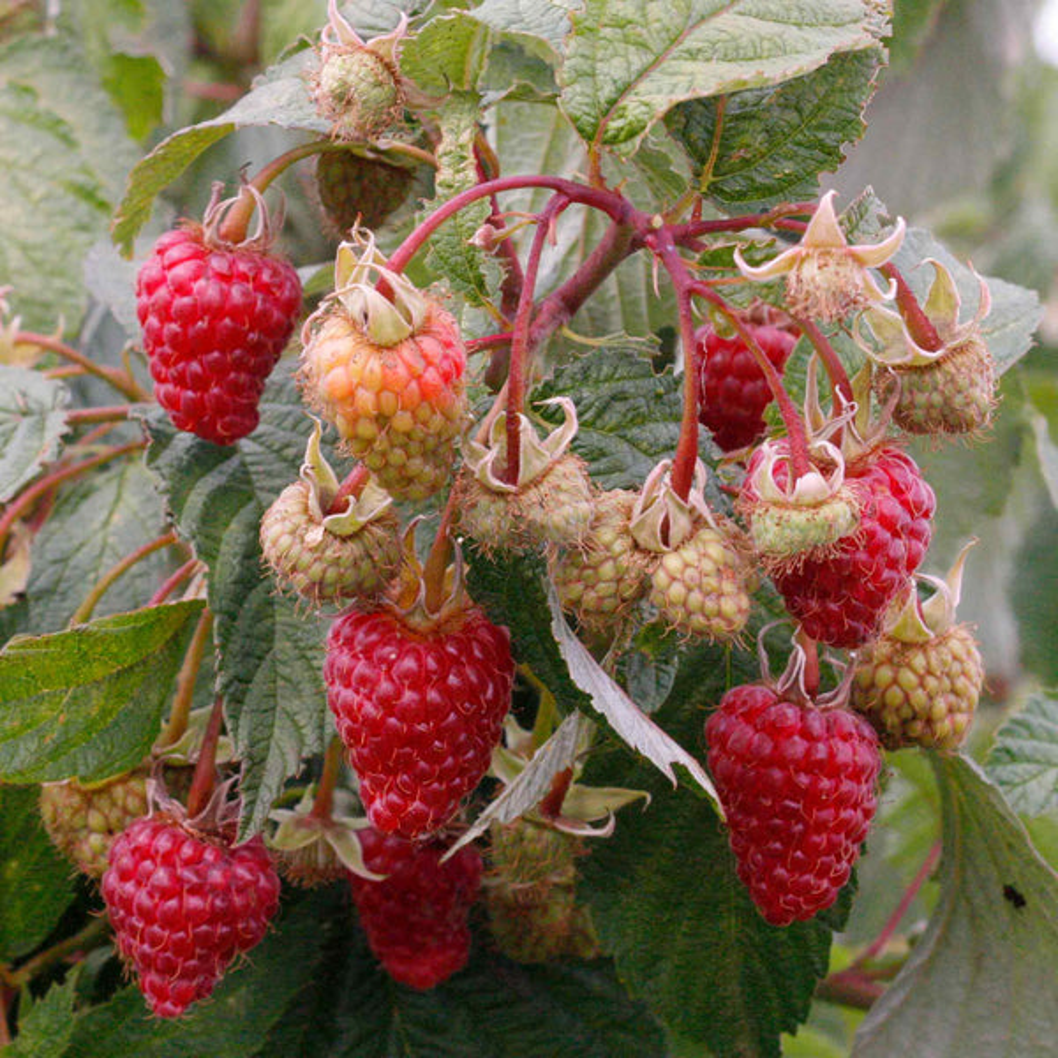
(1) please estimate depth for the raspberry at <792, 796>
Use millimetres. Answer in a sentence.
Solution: From the viewpoint of this photo, the raspberry at <792, 796> is 230 millimetres away.
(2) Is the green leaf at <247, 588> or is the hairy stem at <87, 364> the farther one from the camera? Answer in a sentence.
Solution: Between the green leaf at <247, 588> and the hairy stem at <87, 364>, the more distant from the lens is the hairy stem.
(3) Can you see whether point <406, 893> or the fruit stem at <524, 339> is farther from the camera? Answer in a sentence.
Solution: In terms of distance to the camera, between point <406, 893> and the fruit stem at <524, 339> the larger belongs to point <406, 893>.
